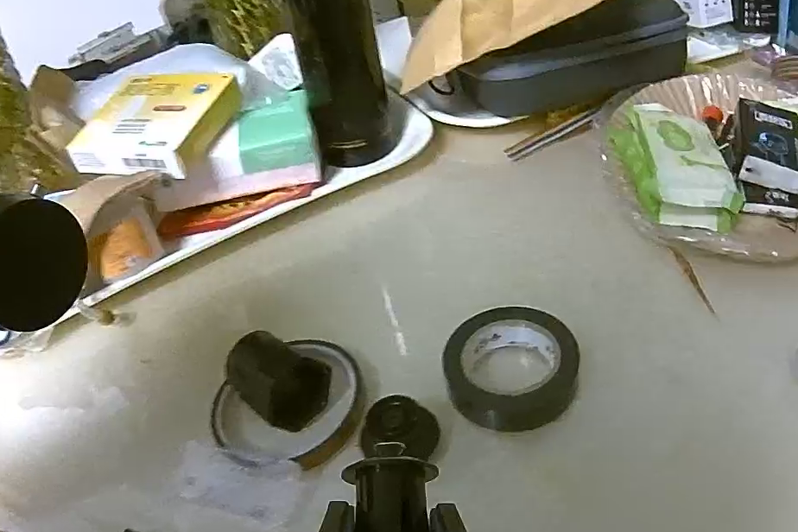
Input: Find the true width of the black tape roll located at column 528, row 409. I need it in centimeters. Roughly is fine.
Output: 7 cm
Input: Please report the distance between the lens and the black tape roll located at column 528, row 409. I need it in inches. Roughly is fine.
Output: 13 in
